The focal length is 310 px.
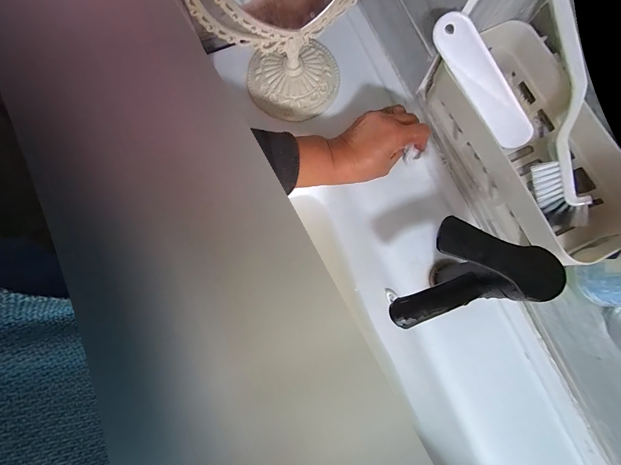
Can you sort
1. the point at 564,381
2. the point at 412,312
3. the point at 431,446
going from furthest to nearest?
the point at 431,446 → the point at 564,381 → the point at 412,312

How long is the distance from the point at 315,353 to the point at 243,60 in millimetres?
441

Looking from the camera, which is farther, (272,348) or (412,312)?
(272,348)

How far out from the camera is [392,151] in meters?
0.351

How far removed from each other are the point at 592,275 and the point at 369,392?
0.299 m

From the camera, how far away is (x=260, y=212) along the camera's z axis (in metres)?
0.509

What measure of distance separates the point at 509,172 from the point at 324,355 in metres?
0.351

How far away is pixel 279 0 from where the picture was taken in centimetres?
43.1

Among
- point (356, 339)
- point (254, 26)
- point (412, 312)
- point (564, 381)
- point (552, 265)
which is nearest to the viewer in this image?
point (552, 265)

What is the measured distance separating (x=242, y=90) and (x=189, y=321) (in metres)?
0.354

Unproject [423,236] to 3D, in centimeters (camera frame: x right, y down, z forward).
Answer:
(14.0, 0.5, 38.8)

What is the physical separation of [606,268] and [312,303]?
14.16 inches

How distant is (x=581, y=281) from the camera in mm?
321

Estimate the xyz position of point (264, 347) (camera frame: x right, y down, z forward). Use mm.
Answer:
(-73, 182, 494)

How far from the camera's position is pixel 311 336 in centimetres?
49.5

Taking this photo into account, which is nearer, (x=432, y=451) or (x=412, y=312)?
(x=412, y=312)

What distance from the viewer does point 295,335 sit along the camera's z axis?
0.500 meters

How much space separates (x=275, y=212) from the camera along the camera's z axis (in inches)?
20.18

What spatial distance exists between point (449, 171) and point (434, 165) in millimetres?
23

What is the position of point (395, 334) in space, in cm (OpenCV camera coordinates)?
(12.4, 15.1, 46.0)

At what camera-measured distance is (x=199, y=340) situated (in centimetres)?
48.9

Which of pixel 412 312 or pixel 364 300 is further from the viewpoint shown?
pixel 364 300

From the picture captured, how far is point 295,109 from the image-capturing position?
1.362 feet
